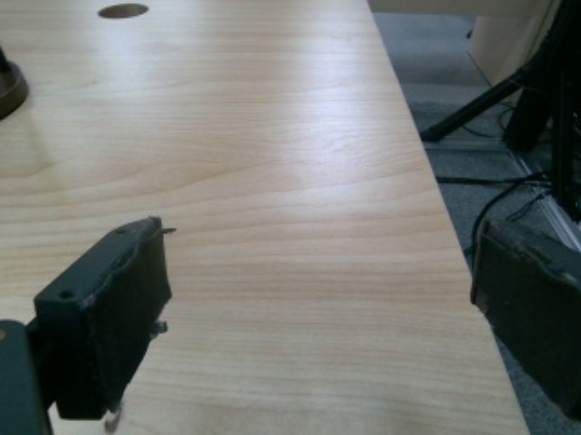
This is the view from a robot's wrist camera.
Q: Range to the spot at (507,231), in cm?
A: roughly 8.6 centimetres
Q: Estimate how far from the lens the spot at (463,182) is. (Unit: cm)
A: roughly 124.6 centimetres
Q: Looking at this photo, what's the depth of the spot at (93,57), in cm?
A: roughly 31.1 centimetres
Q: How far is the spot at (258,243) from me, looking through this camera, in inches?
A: roughly 6.6 inches
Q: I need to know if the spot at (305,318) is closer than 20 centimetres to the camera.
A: yes
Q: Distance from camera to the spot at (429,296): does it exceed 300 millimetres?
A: no
